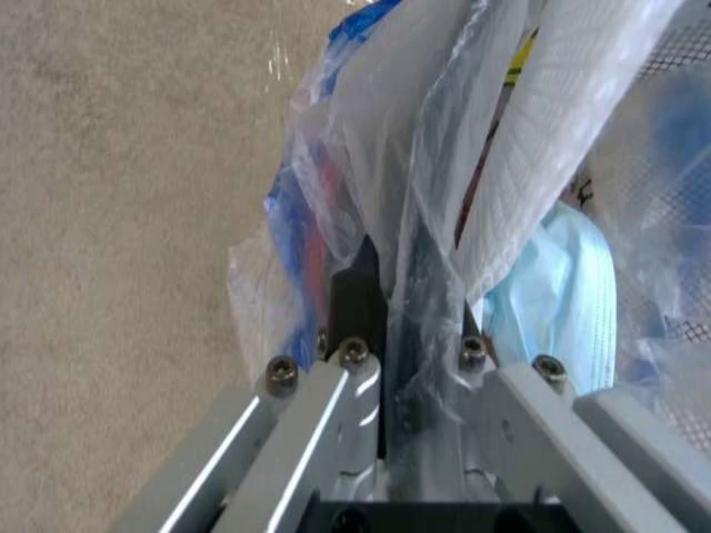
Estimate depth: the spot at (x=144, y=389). 39.2 cm
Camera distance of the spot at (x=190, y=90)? 40.6 cm
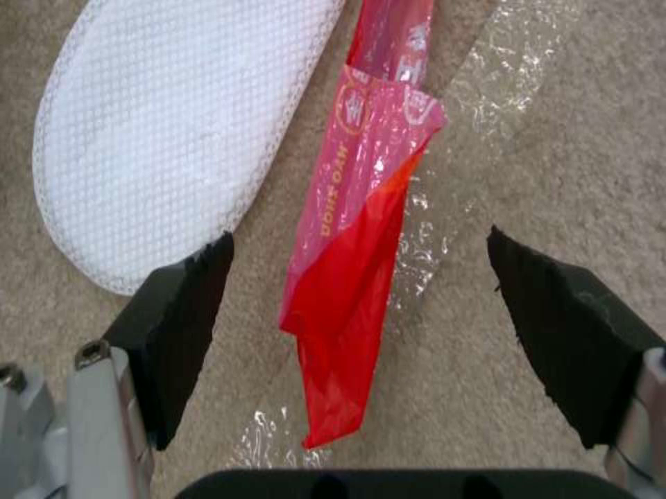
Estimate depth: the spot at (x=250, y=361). 17.8 cm
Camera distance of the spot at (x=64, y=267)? 17.8 cm
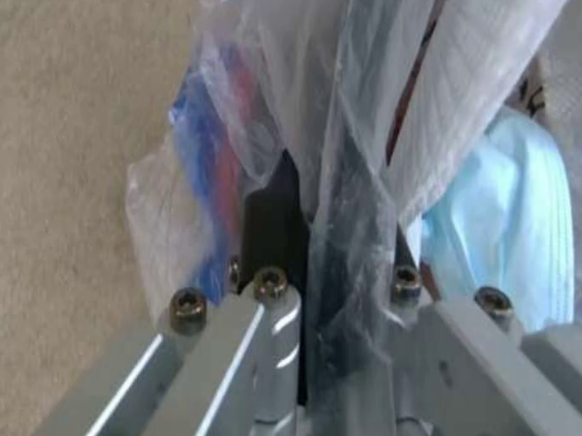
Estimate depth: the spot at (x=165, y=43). 37.3 cm
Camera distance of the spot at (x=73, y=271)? 36.6 cm
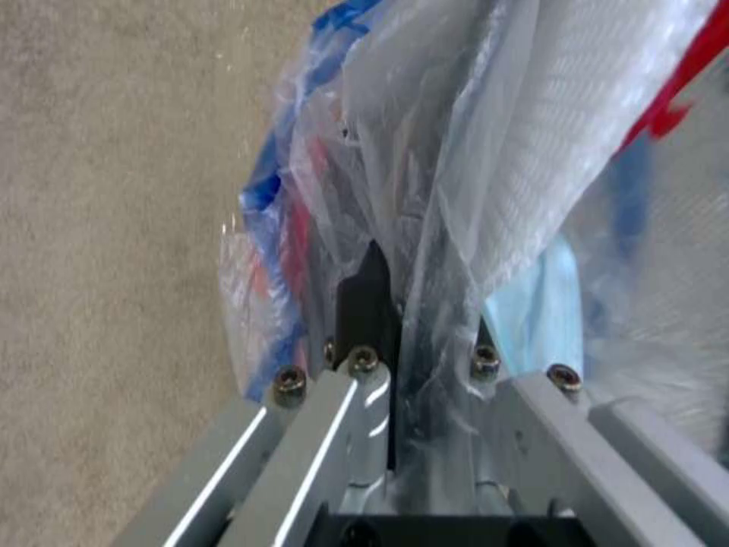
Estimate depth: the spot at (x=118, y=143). 38.5 cm
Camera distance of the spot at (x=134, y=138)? 39.0 cm
